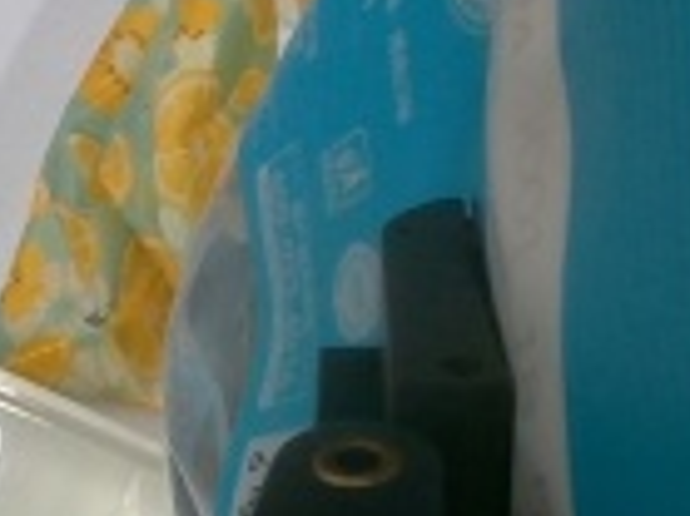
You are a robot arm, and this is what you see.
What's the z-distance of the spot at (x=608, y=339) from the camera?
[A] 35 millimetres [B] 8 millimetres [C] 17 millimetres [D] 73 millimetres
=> D
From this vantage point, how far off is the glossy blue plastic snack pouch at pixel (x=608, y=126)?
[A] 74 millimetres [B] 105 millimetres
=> A
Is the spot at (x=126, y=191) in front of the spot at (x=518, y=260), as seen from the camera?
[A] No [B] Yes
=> A
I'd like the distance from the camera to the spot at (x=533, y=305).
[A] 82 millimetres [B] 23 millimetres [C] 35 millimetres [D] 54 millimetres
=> A
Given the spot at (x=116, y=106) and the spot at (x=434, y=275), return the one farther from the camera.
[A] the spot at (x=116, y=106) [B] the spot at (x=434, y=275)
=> A
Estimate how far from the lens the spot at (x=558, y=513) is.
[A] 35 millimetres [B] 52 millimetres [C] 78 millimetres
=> C
